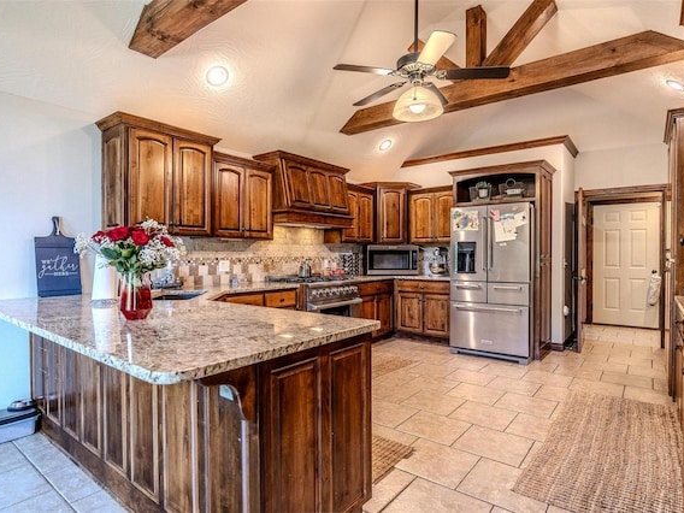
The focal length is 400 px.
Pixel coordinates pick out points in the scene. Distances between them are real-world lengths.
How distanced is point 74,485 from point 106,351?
1.46 metres

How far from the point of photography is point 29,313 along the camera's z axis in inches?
85.4

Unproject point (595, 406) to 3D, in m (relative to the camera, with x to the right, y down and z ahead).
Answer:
(2.06, 1.22, 3.17)

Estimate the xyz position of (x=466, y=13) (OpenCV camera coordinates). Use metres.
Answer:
(1.22, -2.37, 3.86)

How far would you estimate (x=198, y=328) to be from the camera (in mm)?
1750

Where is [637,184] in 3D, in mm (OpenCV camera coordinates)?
(4020, -974, 5300)

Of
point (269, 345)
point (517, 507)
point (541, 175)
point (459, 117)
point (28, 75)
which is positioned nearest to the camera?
point (269, 345)

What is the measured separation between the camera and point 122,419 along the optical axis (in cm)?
195

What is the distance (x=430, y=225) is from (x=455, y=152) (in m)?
1.27

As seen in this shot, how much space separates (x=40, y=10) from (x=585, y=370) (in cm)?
552

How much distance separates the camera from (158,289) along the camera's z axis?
3560 millimetres

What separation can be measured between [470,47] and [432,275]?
10.2ft

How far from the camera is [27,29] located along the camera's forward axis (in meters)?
2.62

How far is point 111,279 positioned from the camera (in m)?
2.73

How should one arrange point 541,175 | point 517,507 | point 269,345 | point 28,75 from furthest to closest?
1. point 541,175
2. point 28,75
3. point 517,507
4. point 269,345

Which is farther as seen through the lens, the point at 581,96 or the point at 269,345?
the point at 581,96

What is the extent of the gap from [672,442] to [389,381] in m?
2.15

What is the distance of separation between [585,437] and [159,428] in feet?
8.69

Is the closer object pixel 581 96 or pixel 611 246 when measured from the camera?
pixel 581 96

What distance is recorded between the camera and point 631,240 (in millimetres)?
6420

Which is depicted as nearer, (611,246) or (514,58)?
(514,58)

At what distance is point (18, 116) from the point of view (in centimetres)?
298

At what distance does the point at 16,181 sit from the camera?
9.73ft
